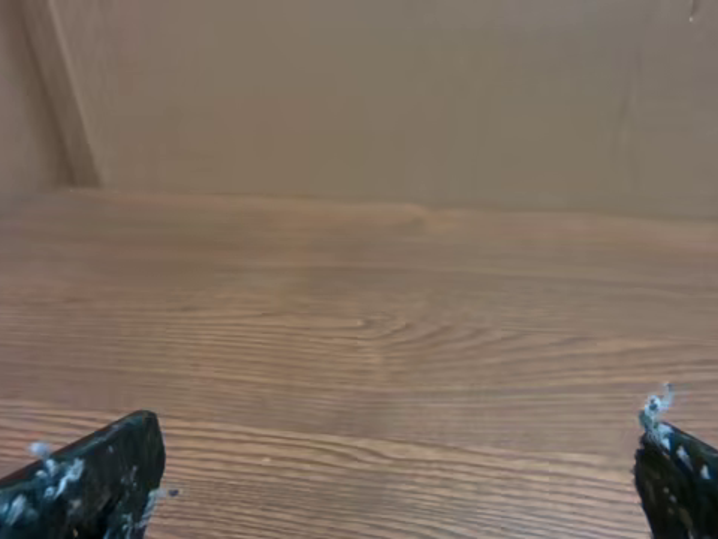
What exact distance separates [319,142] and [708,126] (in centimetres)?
44.9

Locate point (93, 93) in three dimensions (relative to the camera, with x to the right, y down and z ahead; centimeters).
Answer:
(-32.8, -21.9, 63.7)

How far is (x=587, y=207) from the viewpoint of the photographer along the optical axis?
0.575m

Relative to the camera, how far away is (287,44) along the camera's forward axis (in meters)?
0.556

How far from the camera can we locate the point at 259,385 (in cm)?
34.6

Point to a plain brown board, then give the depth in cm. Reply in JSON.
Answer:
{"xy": [449, 90], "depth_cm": 54.3}

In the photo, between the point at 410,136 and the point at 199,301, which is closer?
the point at 199,301

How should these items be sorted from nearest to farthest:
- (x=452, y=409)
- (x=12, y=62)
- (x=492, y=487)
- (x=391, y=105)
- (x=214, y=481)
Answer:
(x=492, y=487)
(x=214, y=481)
(x=452, y=409)
(x=391, y=105)
(x=12, y=62)

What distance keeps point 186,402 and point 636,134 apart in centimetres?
52.8

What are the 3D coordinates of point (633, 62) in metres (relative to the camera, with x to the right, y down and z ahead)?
(0.292, -0.221, 0.488)

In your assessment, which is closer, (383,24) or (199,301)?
(199,301)

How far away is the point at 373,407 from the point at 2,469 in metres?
0.219

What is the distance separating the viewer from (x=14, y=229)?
23.32 inches

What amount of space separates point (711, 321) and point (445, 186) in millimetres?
327

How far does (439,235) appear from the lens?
53.1 centimetres

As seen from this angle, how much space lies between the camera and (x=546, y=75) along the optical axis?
1.686 ft

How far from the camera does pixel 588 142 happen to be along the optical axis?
1.767ft

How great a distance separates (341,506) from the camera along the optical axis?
0.262m
